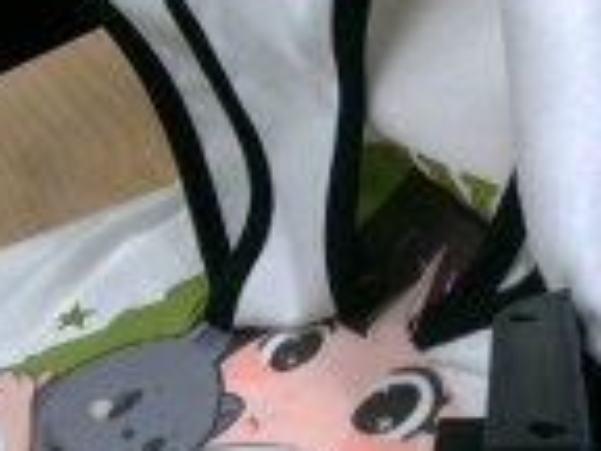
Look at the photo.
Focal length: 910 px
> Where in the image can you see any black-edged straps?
(235, 206)
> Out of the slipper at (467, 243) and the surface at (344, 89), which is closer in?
Not in this picture.
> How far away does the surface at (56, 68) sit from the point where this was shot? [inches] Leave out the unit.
22.3
